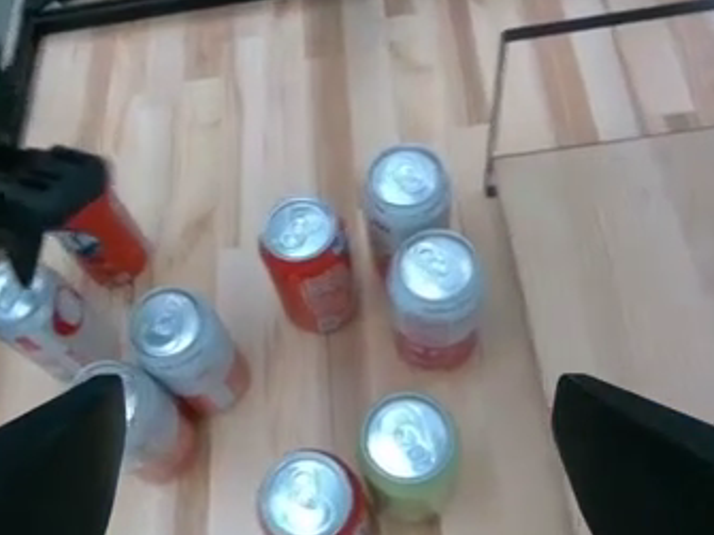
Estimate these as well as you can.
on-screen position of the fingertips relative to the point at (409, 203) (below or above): below
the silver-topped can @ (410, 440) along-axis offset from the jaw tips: 25.3 cm
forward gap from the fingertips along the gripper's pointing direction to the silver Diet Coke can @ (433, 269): 34.1 cm
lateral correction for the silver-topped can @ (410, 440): right
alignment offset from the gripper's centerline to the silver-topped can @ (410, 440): right: 6.7 cm and down: 16.7 cm
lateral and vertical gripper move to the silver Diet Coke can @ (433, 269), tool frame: right: 9.3 cm and down: 9.1 cm
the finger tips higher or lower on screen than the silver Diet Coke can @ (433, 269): lower
